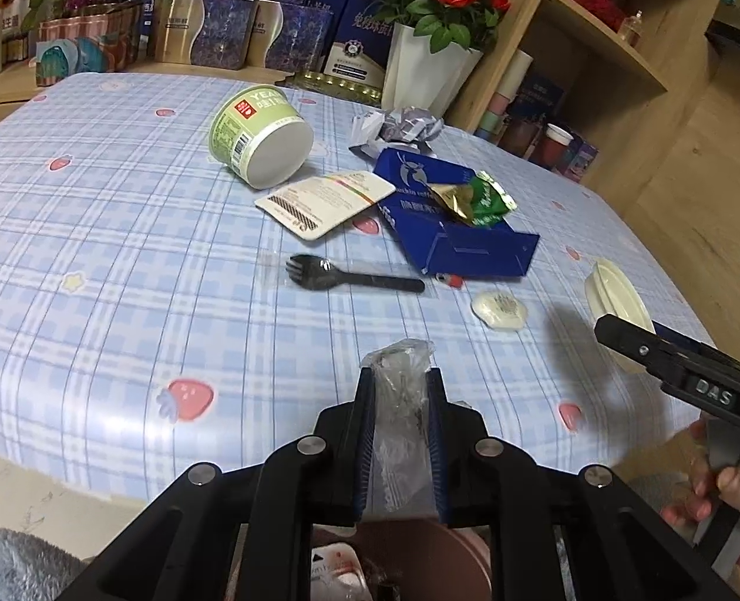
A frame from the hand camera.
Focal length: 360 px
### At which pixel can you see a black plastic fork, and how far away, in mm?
column 353, row 274, 259 mm

